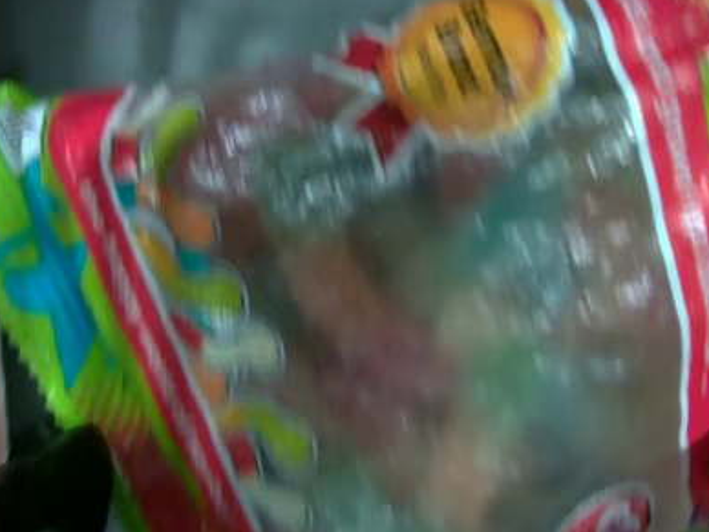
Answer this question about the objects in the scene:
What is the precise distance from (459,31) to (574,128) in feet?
0.076

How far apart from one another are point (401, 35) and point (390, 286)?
3.8 centimetres

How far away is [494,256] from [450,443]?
0.030 metres

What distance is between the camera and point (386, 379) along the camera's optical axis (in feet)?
0.306

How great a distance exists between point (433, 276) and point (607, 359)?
0.031 m

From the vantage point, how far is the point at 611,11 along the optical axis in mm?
87

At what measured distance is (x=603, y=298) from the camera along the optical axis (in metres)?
0.090

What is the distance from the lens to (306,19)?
0.097 metres

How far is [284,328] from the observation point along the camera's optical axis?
0.095 meters

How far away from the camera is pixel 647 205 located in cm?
9.0

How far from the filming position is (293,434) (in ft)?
0.318

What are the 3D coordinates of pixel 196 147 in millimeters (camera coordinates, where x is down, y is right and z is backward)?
(-18, -23, -91)

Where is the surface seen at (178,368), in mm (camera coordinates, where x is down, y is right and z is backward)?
(16, -27, -97)

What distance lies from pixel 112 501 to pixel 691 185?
0.107 metres

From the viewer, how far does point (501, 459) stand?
9.2 centimetres

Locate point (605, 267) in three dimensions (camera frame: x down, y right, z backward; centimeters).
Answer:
(0.0, 4.0, -9.0)

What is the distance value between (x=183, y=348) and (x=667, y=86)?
0.283 feet

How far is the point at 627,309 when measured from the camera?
90mm
